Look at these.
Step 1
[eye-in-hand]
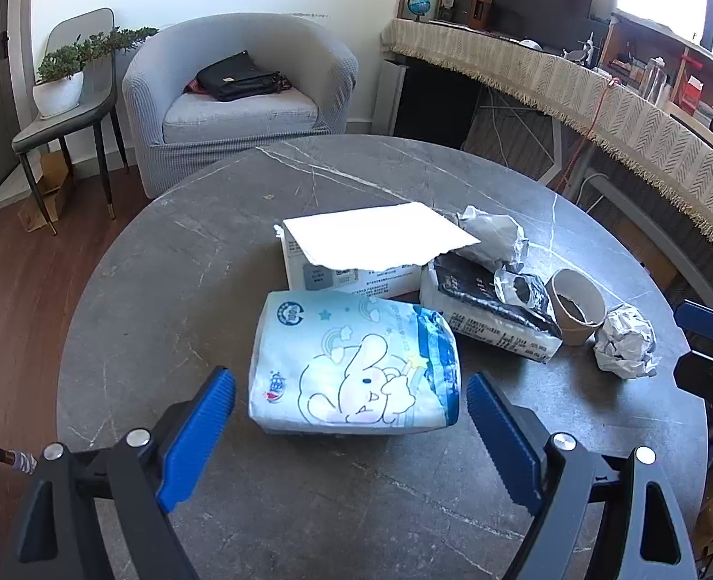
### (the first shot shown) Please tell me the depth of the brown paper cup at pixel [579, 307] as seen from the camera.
~19.4 centimetres

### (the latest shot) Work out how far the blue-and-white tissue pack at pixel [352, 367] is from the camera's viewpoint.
~11.3 centimetres

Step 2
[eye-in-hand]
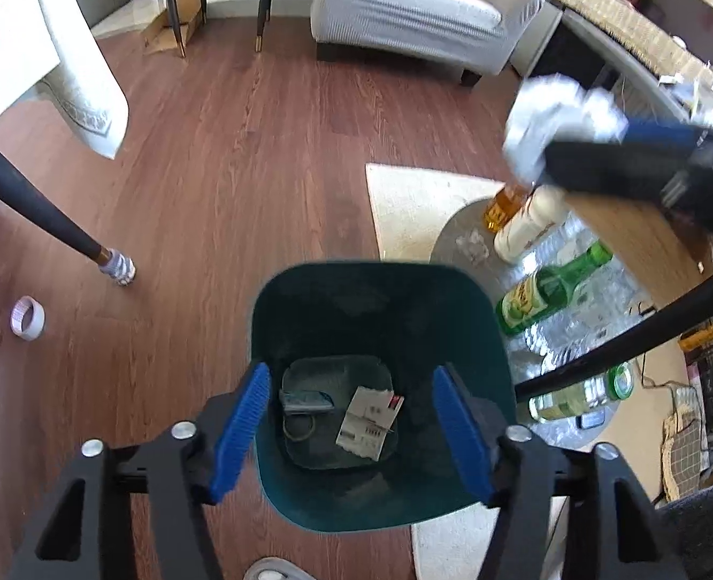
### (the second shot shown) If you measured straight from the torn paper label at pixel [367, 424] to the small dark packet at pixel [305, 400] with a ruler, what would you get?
~10.4 centimetres

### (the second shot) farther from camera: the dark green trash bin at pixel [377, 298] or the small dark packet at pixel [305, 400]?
The small dark packet

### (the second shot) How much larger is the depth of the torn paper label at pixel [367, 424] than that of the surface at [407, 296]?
~12.6 centimetres

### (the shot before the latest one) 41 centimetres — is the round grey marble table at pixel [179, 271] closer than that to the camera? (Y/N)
Y

